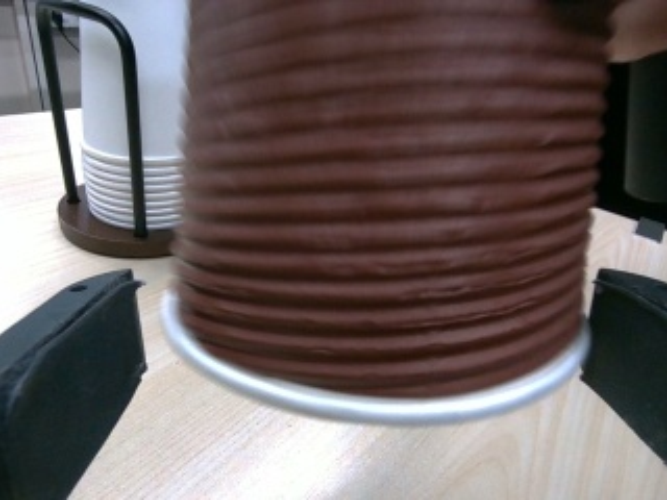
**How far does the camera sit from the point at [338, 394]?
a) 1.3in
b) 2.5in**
b

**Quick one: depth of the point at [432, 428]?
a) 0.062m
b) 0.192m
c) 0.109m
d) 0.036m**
b

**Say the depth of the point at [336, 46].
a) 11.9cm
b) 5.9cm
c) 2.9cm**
b

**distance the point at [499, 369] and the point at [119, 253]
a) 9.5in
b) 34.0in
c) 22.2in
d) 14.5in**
a

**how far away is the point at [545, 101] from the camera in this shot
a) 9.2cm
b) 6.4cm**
b

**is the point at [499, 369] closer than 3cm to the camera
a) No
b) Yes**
a

